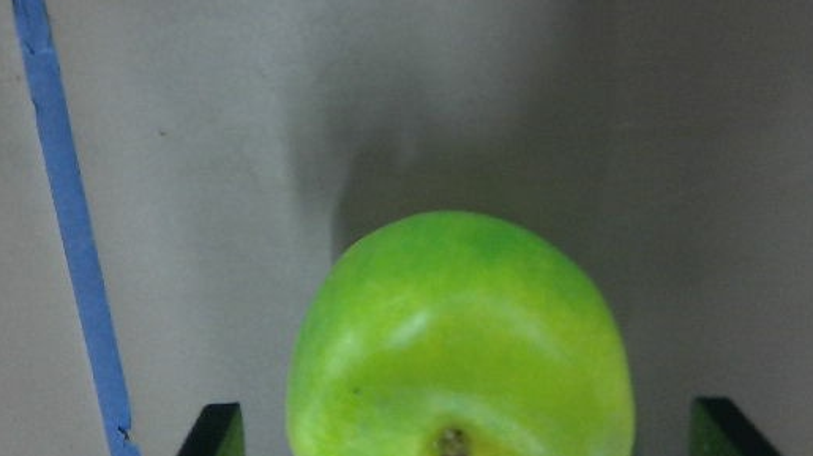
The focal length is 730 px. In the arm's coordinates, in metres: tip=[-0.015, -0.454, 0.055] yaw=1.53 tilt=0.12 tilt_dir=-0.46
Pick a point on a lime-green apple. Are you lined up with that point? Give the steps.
Lime-green apple: at (461, 381)
Where the gripper would land: (461, 416)
Offset right in the picture ~ 0.001 m
Offset up in the picture ~ 0.012 m
Picture right, in the arm's axes = (cos(yaw), sin(yaw)) = (cos(1.53), sin(1.53)) = (0.041, 0.999)
Picture up, in the arm's axes = (-sin(yaw), cos(yaw)) = (-0.999, 0.041)
Move = offset right * picture right + offset up * picture up = 0.001 * (0.041, 0.999) + 0.012 * (-0.999, 0.041) = (-0.012, 0.001) m
New position = tip + move = (-0.015, -0.454) + (-0.012, 0.001) = (-0.027, -0.453) m
Distance to move = sqrt((-0.012)**2 + 0.001**2) = 0.012 m
Lined up (within 0.02 m)? 0.012 < 0.02, so yes
